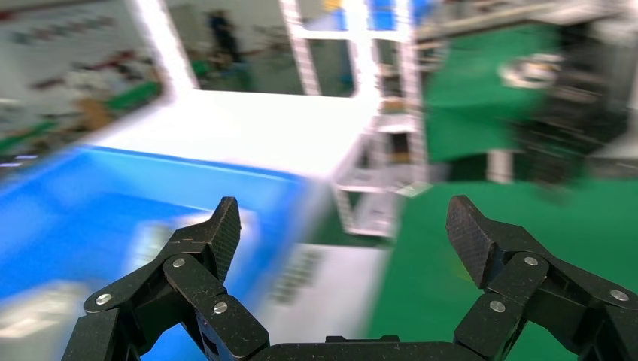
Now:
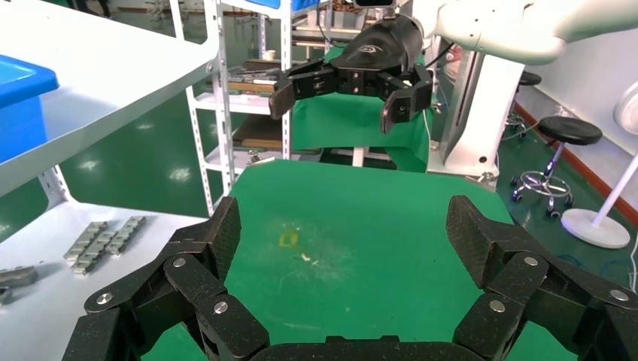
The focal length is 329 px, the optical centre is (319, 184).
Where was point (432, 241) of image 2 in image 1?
out of view
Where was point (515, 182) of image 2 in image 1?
out of view
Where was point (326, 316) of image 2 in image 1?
out of view
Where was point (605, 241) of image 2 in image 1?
out of view
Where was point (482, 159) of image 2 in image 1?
out of view
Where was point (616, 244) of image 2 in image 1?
out of view
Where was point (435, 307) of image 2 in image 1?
out of view
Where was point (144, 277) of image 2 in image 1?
on the gripper
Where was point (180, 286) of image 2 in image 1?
on the gripper
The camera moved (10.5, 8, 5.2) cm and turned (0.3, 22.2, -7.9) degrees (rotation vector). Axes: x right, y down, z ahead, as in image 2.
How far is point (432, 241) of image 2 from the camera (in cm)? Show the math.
Same point in image 1: out of view, so can't triangulate
Estimated depth ≈ 59.4 cm
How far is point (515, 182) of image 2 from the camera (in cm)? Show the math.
Same point in image 1: out of view, so can't triangulate
Estimated depth ≈ 233.3 cm
